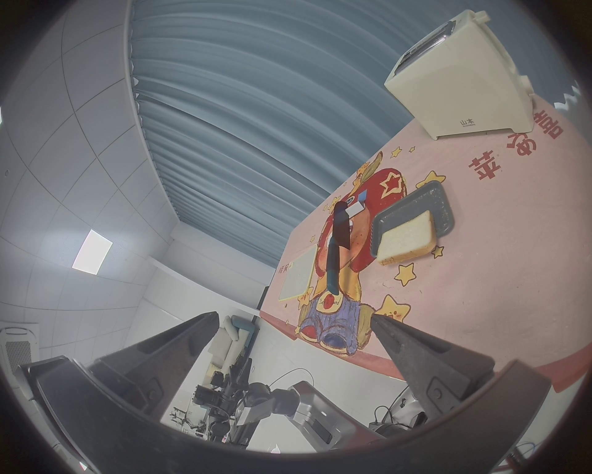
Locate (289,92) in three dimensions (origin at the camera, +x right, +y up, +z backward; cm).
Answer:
(-3.7, 86.2, -75.3)

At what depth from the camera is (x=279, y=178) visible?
4.568 ft

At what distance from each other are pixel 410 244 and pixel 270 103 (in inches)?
45.04

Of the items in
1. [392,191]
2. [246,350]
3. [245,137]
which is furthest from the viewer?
[246,350]

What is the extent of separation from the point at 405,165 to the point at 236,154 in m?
1.374

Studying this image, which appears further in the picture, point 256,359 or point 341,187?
point 256,359

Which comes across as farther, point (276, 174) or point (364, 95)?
point (276, 174)

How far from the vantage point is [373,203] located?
377 mm

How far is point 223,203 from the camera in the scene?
2141mm

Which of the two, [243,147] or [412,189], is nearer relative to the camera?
[412,189]

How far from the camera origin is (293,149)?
1.124 meters

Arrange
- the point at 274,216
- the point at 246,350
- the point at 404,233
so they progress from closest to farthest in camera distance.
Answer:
the point at 404,233 → the point at 274,216 → the point at 246,350

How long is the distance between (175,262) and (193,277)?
60.7 centimetres

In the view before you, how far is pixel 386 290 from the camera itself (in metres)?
0.231

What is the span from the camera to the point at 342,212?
0.428m

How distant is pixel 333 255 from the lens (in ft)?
1.089

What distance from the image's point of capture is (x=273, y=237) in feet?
8.366

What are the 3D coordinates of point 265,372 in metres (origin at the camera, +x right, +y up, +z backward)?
(-0.487, -2.208, -2.093)

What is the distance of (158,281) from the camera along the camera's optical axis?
3095 millimetres

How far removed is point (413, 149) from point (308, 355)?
6.462ft

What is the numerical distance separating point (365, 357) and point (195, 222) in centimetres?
388.0

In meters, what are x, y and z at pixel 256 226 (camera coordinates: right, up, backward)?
(-0.594, 0.157, -2.404)

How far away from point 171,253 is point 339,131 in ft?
14.161
